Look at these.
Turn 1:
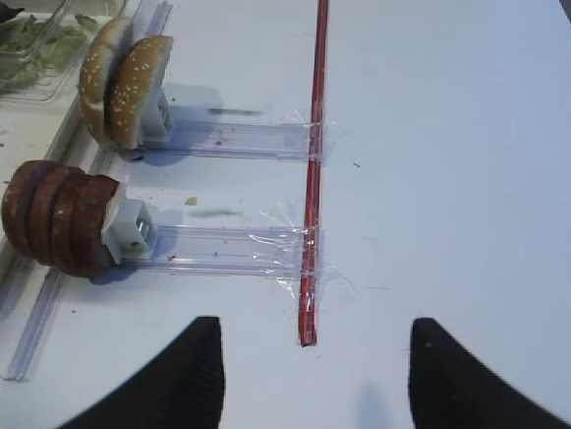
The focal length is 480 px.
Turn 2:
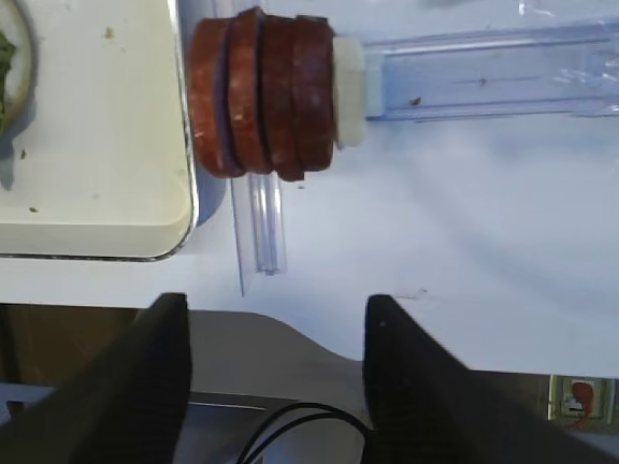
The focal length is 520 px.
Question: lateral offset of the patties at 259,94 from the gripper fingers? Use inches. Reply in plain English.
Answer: Best guess: 0.2 inches to the left.

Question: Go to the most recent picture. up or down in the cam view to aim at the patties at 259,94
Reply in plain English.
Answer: Direction: up.

